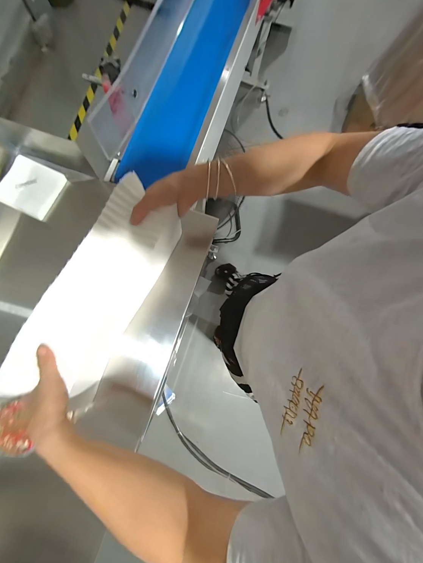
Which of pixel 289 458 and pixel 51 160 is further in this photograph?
pixel 51 160

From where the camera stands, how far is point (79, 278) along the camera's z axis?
1.207 ft

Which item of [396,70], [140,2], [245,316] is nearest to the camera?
[245,316]

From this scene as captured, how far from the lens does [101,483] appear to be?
0.759 ft

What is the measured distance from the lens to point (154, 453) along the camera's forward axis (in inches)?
44.89

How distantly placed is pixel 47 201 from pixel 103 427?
51.2 cm

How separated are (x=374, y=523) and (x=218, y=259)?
1.362 metres

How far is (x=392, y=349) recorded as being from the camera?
0.149 m

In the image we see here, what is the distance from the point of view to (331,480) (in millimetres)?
146

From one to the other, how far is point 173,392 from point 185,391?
0.073m

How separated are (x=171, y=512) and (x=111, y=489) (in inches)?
2.91

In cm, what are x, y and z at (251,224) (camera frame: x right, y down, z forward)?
(25.4, -35.6, 140.1)

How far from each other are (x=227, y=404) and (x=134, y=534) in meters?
1.141

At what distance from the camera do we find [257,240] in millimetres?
1464

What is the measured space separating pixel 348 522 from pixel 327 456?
0.110 ft

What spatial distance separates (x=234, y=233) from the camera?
4.689 feet

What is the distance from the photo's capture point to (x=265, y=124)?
165.7 centimetres

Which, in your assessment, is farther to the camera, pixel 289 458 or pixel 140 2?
pixel 140 2

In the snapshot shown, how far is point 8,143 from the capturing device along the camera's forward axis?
485 millimetres

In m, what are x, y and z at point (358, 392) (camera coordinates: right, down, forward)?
(0.110, 0.084, 0.158)

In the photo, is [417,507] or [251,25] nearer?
[417,507]

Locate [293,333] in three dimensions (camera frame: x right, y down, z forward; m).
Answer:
(0.090, 0.059, 0.235)

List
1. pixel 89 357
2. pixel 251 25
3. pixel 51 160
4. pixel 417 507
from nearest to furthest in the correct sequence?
pixel 417 507 → pixel 89 357 → pixel 51 160 → pixel 251 25
